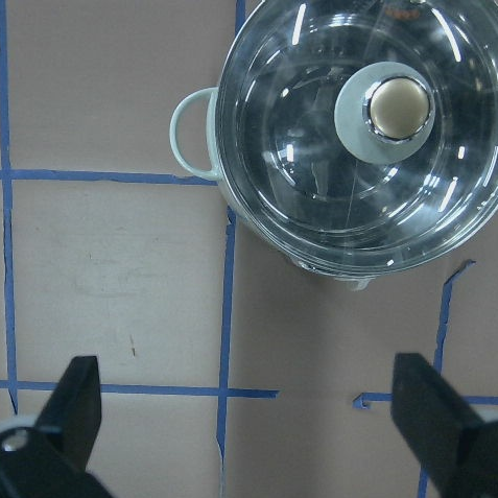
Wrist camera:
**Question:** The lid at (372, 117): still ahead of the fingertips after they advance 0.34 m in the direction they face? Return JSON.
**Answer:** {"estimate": false}

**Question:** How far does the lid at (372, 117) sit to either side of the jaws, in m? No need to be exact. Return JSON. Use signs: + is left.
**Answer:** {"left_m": -0.09}

